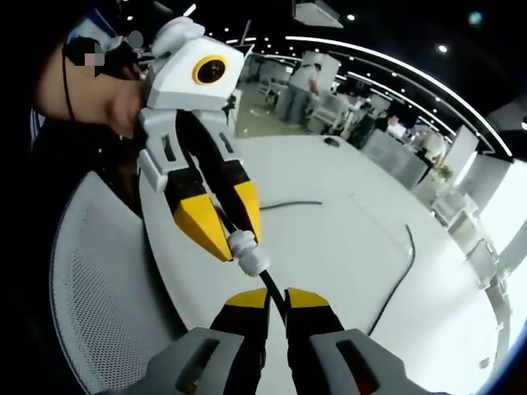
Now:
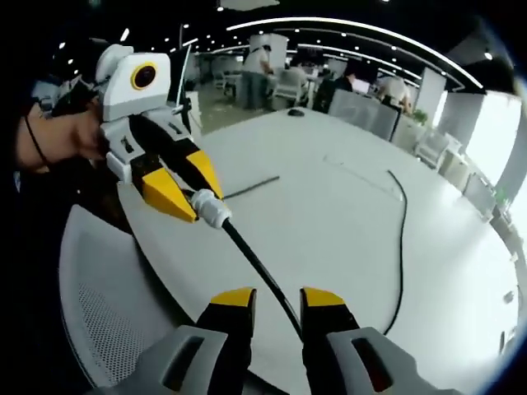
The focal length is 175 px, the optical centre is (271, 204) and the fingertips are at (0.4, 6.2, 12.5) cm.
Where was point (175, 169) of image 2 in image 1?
[215, 190]
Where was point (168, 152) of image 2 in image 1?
[214, 172]
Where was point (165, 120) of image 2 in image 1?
[217, 128]
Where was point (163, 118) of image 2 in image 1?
[215, 126]
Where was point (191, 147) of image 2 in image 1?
[240, 174]
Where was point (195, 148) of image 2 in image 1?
[245, 177]
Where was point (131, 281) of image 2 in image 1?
[131, 270]
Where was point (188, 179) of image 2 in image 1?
[228, 210]
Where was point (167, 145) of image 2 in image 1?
[215, 164]
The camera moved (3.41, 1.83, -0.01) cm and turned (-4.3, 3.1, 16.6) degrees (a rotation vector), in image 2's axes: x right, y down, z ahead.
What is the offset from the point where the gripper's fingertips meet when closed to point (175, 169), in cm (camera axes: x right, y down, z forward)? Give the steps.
In image 1: (215, 190)
Lens distortion: too large to triangulate
Estimated depth: about 13.9 cm
Right of the camera: about -8.7 cm
Down from the camera: about -3.2 cm
From the fingertips = (right, down, depth) - fingertips = (-8.7, -3.2, 13.9) - (0.4, 6.2, 12.5) = (-9.1, -9.4, 1.4) cm
Between the fingers? no
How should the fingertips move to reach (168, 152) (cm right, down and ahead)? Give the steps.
In image 1: (214, 172)
Lens distortion: too large to triangulate
Estimated depth: about 13.4 cm
Right of the camera: about -9.4 cm
Down from the camera: about -4.7 cm
From the fingertips = (right, down, depth) - fingertips = (-9.4, -4.7, 13.4) - (0.4, 6.2, 12.5) = (-9.8, -10.9, 0.9) cm
Between the fingers? no
